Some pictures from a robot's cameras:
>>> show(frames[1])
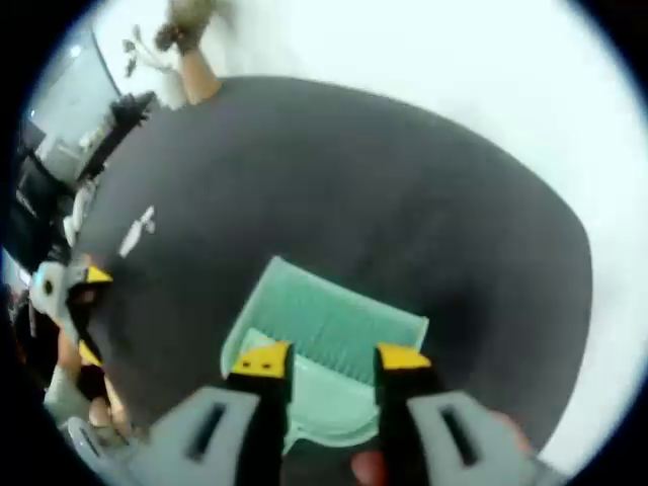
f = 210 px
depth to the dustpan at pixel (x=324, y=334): 15.8 cm
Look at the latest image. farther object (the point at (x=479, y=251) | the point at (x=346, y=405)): the point at (x=479, y=251)
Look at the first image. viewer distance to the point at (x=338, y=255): 18.9 cm
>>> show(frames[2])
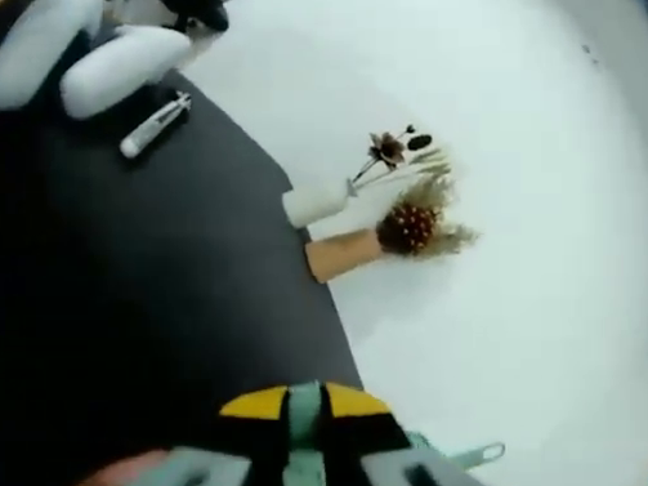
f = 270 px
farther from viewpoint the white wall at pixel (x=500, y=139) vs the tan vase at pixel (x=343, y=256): the white wall
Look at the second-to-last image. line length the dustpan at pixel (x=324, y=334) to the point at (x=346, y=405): 6.1 cm
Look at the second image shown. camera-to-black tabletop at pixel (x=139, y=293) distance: 10.7 cm
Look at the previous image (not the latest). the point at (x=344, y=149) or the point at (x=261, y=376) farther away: the point at (x=344, y=149)
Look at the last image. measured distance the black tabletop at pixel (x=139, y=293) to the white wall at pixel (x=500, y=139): 84.9 cm
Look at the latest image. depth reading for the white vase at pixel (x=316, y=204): 50.2 cm
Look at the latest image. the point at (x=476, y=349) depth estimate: 61.5 cm
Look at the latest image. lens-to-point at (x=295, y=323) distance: 32.1 cm
